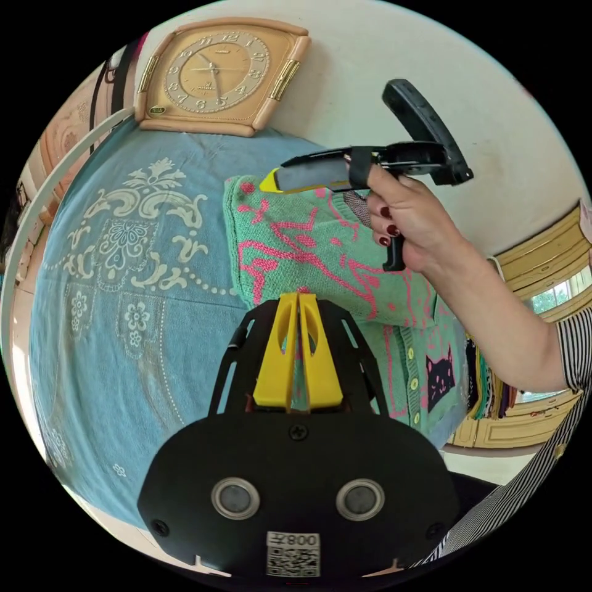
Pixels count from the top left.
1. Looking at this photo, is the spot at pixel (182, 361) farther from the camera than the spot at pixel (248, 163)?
No.
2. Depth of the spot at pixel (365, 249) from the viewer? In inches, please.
Close to 11.6 in.
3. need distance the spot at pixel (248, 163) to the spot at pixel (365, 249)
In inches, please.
Approximately 12.2 in.
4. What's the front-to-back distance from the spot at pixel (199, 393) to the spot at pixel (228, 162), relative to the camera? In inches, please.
Something like 4.1 in.
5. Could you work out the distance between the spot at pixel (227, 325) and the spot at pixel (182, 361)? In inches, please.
3.0 in
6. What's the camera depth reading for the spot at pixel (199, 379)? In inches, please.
7.2 in, roughly.
